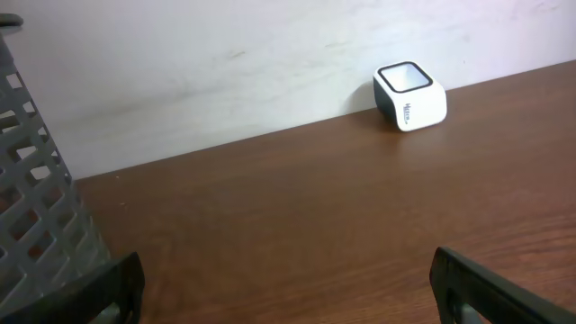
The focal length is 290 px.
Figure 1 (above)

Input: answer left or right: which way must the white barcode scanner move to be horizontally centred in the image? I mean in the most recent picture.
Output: Left.
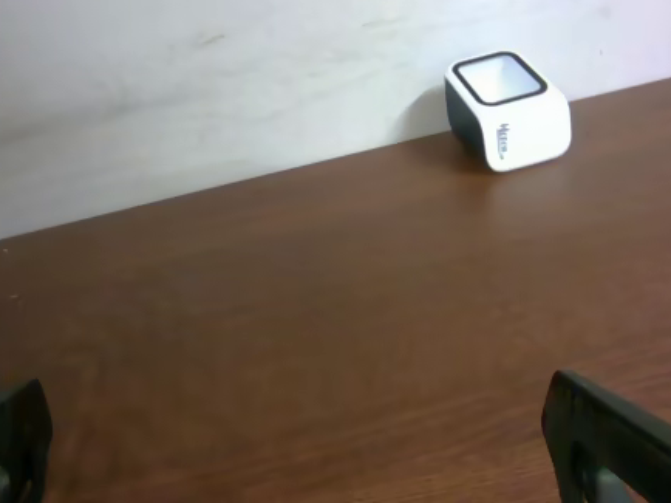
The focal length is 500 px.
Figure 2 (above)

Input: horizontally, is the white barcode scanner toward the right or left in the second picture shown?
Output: Right.
